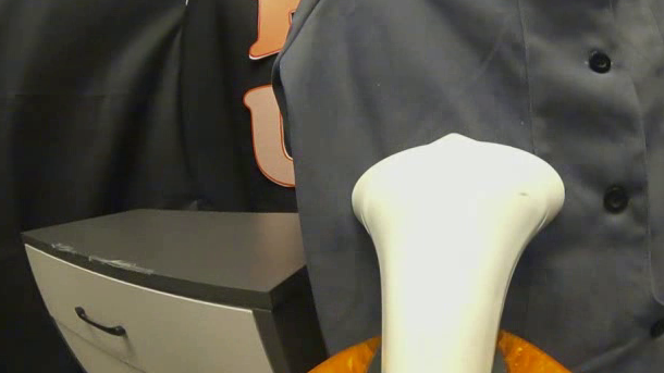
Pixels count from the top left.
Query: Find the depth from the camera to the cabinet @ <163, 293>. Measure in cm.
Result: 25.7
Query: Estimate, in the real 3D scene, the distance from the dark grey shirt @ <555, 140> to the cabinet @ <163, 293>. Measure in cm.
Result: 30.8
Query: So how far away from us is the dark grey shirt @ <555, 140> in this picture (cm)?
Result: 17.0
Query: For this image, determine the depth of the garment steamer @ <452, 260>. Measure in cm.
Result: 11.5
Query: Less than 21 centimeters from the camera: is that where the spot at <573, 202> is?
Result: Yes.
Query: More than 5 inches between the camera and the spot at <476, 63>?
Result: Yes.
